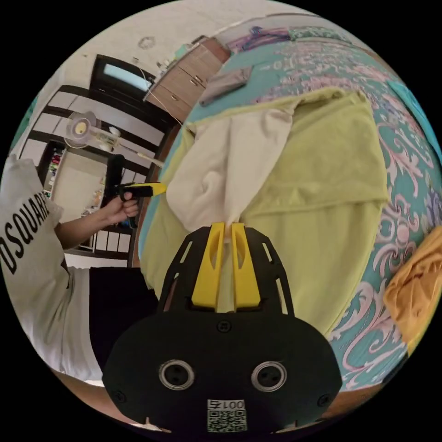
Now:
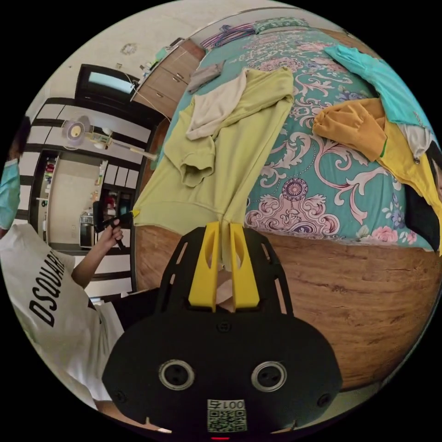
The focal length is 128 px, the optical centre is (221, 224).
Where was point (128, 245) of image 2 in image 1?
[126, 250]
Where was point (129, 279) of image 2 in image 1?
hidden
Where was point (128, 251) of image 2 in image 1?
[126, 256]
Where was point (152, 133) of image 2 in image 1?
[165, 136]
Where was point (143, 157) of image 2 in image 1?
[152, 163]
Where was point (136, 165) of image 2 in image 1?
[144, 169]
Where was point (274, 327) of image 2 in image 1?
on the gripper
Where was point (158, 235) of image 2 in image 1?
hidden
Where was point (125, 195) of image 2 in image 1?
hidden
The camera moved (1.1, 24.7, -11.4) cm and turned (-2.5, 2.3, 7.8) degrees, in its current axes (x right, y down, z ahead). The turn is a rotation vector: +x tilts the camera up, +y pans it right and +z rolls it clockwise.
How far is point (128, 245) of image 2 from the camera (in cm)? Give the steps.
In image 1: (126, 250)
Lens distortion: too large to triangulate
Depth by eye ≈ 211.6 cm
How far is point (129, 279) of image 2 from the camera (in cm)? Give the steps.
In image 1: hidden, so can't triangulate
Depth by eye ≈ 213.1 cm
